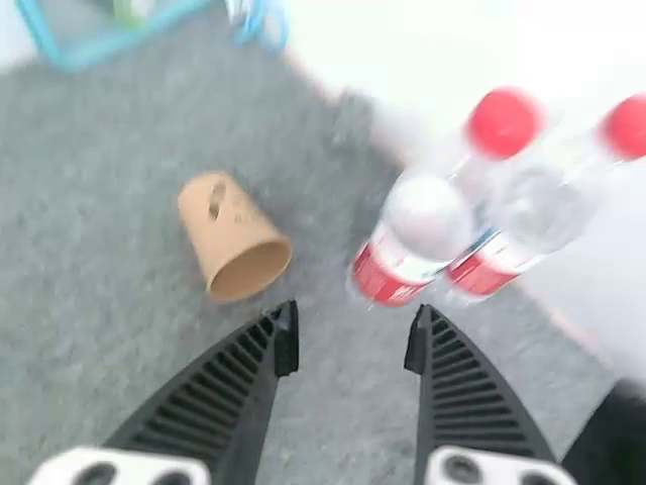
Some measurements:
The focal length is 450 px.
The image puts the spot at pixel (229,325) at a depth of 37.8cm.
The estimated distance from the spot at pixel (565,348) to the spot at pixel (345,114) is 30.8cm.
From the lens, the spot at pixel (197,20) is about 51.8cm away.
The distance of the spot at pixel (154,105) from the spot at pixel (121,402) is about 28.4cm.
The spot at pixel (121,402) appears at a camera distance of 33.8cm.
The distance from the spot at pixel (25,177) to the spot at pixel (197,20) is 25.5cm.
Measured from the camera, the spot at pixel (565,348) is 42.9cm away.
Seen from the camera, the spot at pixel (345,114) lies at a depth of 45.7cm.
